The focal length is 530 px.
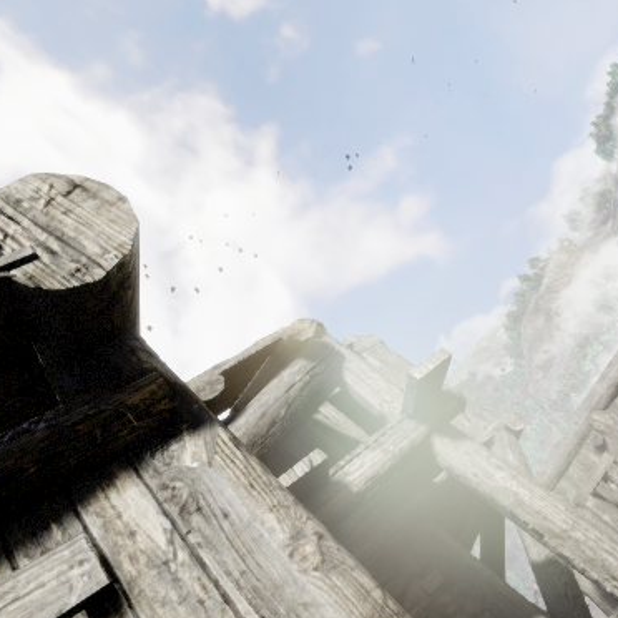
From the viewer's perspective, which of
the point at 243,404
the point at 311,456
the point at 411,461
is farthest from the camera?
the point at 243,404

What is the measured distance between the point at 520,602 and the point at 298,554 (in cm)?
542

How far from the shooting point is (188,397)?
7.44ft

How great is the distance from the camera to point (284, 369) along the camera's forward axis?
5562 millimetres

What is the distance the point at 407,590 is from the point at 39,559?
5366mm

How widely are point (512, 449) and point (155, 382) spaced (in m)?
6.56

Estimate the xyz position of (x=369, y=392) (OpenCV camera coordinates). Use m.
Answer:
(0.64, 0.90, 5.47)

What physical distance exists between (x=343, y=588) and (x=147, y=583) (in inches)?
24.9

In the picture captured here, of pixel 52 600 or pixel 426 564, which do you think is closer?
pixel 52 600

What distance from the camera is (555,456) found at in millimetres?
11368

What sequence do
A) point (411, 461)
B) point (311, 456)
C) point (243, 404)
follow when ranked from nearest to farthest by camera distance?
point (311, 456) < point (411, 461) < point (243, 404)

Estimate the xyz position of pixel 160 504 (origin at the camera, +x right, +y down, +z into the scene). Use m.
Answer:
(-0.53, 0.71, 1.88)

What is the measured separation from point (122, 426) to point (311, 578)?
96 cm

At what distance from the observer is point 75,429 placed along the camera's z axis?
6.63 feet

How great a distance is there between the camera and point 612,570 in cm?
395

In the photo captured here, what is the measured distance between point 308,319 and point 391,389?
113 cm

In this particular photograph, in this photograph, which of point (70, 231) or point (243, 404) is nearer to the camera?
point (70, 231)

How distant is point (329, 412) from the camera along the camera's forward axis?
26.5 feet

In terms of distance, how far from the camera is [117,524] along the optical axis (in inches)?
72.2

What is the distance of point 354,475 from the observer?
457 cm

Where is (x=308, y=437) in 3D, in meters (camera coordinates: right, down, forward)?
(-0.01, 1.88, 7.49)

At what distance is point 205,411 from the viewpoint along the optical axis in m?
2.20

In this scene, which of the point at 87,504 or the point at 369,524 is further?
the point at 369,524
